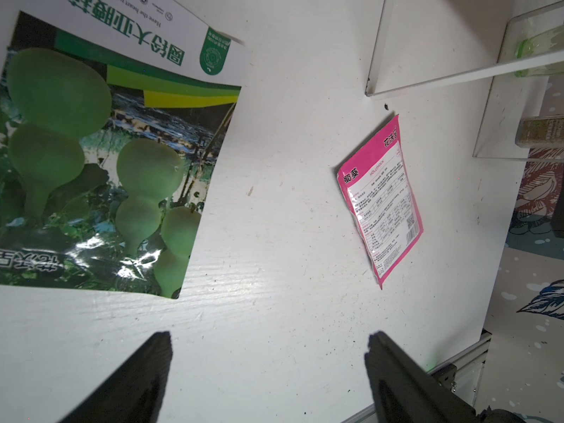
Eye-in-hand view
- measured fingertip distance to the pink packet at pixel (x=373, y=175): 22.3 centimetres
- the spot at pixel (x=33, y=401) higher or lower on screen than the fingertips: lower
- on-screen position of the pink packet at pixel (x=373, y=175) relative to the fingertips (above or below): above
